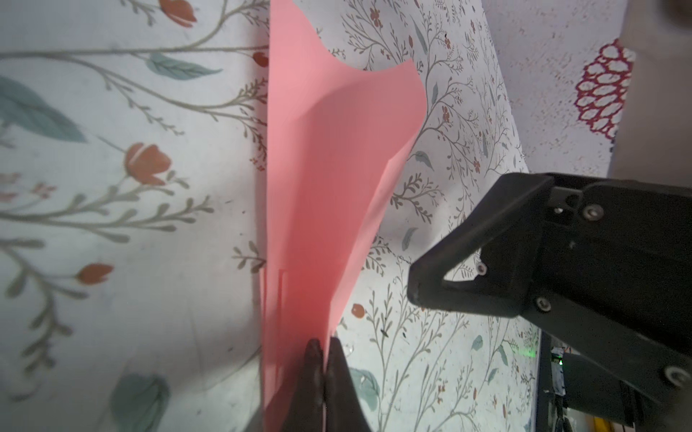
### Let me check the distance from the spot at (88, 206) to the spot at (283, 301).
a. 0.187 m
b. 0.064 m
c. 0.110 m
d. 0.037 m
b

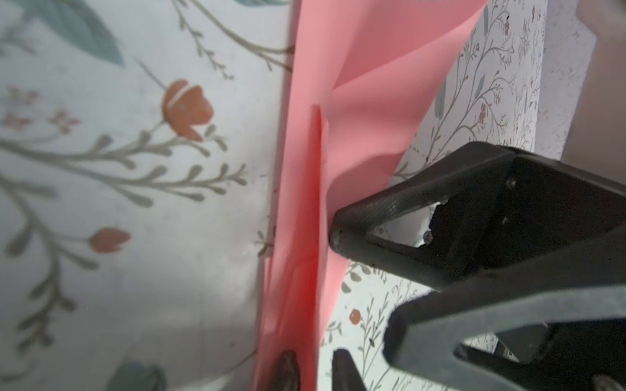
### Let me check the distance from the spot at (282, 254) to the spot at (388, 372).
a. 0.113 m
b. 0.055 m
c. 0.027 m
a

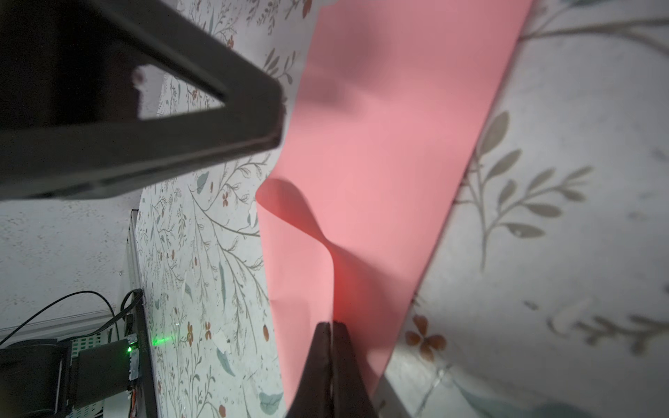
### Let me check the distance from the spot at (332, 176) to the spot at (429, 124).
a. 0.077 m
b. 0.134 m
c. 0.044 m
c

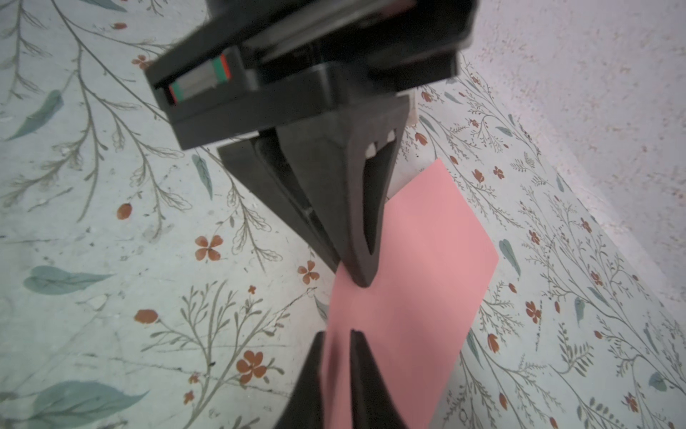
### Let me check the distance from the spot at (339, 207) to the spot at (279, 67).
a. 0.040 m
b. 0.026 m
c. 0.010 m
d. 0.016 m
a

